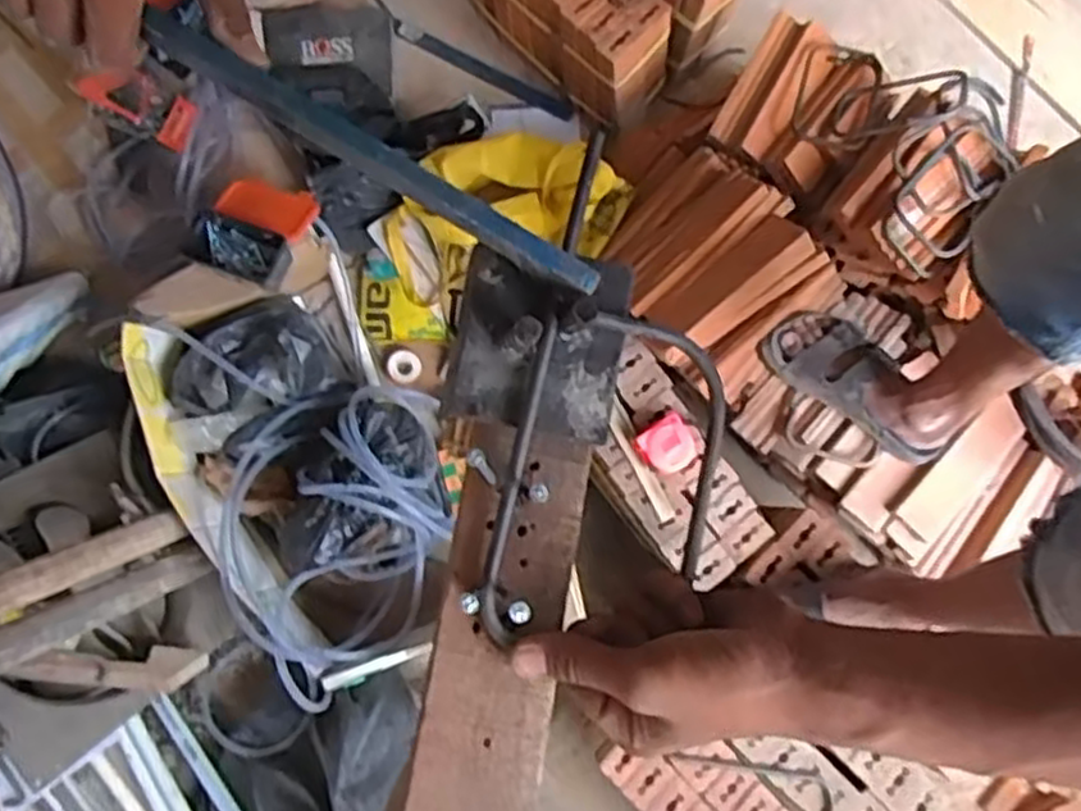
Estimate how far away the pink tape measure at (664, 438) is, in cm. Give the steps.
Opposite edges: (647, 465), (691, 424)
True size ≈ 7.8 cm
Apparent size = sqrt((691 - 647)^2 + (465 - 424)^2) = 60 px
Focal length ≈ 870 px
Depth = focal length * true size / apparent size = 870 * 7.8 / 60 = 113.1 cm
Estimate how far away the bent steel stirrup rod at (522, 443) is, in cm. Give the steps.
Opposite edges: (557, 324), (490, 640)
True size ≈ 15.3 cm
Apparent size = sqrt((557 - 490)^2 + (640 - 324)^2) = 323 px
Depth = focal length * true size / apparent size = 870 * 15.3 / 323 = 41.2 cm
